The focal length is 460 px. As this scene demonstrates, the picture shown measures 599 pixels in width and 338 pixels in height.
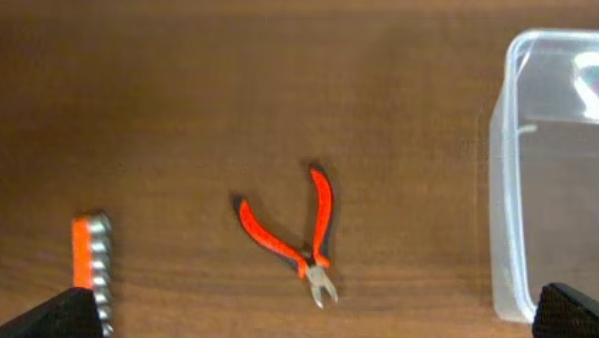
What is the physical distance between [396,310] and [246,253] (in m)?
0.121

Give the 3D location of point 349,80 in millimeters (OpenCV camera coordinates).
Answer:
(45, -79, 407)

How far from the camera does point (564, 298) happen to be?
8.5 centimetres

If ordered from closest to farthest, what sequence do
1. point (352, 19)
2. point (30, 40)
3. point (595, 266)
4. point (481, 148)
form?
1. point (595, 266)
2. point (481, 148)
3. point (352, 19)
4. point (30, 40)

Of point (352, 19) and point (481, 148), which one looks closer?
point (481, 148)

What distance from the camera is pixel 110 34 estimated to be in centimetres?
46.6

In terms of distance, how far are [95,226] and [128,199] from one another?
0.034 m

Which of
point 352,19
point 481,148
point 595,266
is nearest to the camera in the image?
point 595,266

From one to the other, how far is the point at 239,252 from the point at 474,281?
0.583 feet

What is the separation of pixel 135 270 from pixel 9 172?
15.9 cm

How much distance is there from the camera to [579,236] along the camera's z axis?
1.088ft

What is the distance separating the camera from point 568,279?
323 mm

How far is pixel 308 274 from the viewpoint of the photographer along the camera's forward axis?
342 mm

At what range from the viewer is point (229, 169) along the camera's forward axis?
39.2cm

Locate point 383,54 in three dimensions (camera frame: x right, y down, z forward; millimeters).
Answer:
(77, -104, 412)

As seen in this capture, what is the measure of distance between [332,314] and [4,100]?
372 millimetres

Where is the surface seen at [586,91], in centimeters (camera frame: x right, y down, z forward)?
(21.5, -5.8, 33.1)

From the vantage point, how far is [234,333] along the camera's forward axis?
344 millimetres

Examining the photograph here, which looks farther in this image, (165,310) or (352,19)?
(352,19)

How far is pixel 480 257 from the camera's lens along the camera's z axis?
33.7cm

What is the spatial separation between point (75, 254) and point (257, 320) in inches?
5.90

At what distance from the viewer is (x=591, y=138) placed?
35.6 cm

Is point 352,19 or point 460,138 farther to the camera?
point 352,19
